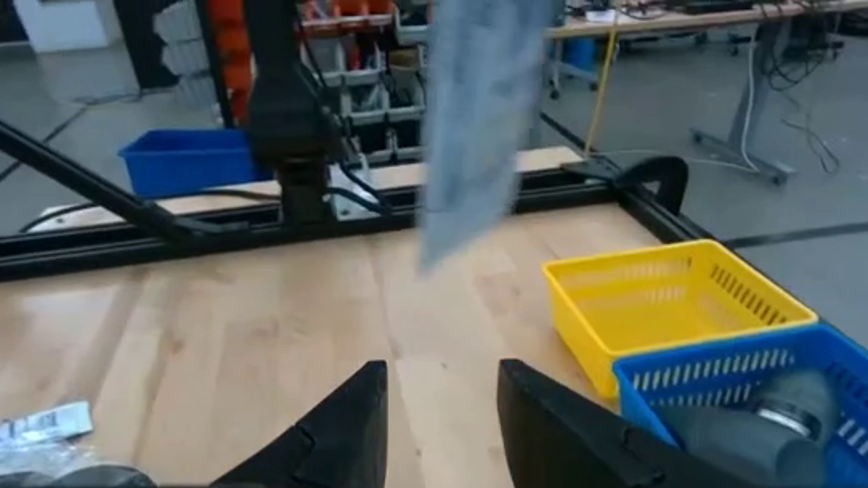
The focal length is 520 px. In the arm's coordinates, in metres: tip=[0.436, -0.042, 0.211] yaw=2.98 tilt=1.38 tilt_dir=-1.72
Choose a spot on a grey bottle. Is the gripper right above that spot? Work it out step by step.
Grey bottle: pixel (766, 421)
Going straight down, the gripper lands: below the picture
Offset right in the picture ≈ 0.160 m
Offset up in the picture ≈ 0.094 m
Picture right, in the arm's axes = (cos(yaw), sin(yaw)) = (cos(2.98), sin(2.98)) = (-0.987, 0.161)
Picture up, in the arm's axes = (-sin(yaw), cos(yaw)) = (-0.161, -0.987)
Move = offset right * picture right + offset up * picture up = 0.160 * (-0.987, 0.161) + 0.094 * (-0.161, -0.987) = (-0.173, -0.067) m
New position = tip + move = (0.436, -0.042) + (-0.173, -0.067) = (0.263, -0.109) m
Distance to move = sqrt((-0.173)^2 + (-0.067)^2) = 0.186 m
Lined up (within 0.02 m)? 0.186 >= 0.02, so no
